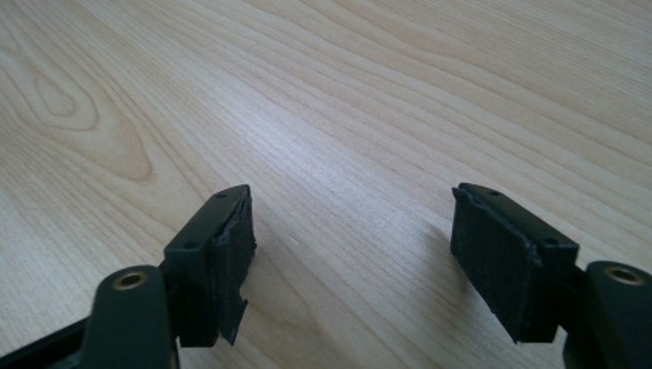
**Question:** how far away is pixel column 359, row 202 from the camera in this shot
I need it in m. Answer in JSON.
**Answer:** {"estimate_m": 0.118}

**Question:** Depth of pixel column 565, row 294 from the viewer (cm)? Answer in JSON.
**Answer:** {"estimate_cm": 6.2}

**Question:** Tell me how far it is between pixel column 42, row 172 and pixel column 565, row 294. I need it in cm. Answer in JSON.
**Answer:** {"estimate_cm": 16.5}

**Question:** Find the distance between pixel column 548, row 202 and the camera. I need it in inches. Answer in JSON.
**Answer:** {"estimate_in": 4.6}

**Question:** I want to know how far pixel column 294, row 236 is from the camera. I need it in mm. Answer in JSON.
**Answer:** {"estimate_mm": 112}

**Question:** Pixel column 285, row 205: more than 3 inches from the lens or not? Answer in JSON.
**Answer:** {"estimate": true}

